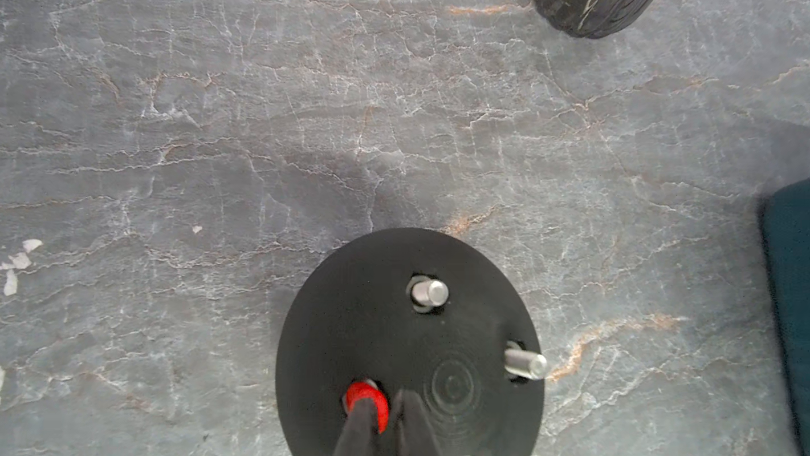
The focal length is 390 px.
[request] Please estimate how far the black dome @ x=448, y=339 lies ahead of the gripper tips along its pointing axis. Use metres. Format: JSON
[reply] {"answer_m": 0.035}
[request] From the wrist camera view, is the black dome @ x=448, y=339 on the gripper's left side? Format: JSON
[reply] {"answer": false}
